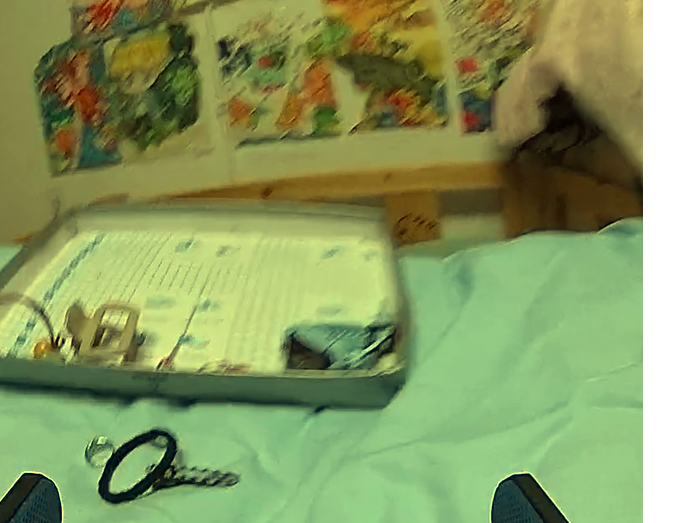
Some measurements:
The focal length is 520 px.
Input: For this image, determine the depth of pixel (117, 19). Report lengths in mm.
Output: 1155 millimeters
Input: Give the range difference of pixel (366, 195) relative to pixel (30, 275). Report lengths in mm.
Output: 700 millimeters
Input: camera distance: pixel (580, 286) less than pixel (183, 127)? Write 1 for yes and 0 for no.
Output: 1
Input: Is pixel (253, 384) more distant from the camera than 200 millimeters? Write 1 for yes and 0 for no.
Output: 1
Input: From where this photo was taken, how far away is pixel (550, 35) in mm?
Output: 551 millimeters
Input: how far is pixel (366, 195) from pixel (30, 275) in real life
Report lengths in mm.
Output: 811 millimeters
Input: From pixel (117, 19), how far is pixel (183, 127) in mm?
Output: 357 millimeters
